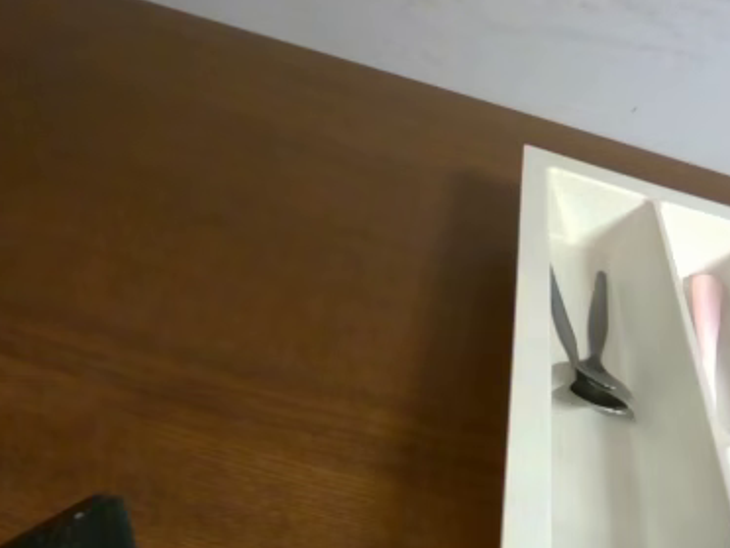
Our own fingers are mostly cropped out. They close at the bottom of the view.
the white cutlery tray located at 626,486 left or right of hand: Right
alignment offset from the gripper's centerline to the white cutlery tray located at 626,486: 0.089 metres right, then 0.140 metres down
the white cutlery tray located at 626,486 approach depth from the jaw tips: 0.162 metres
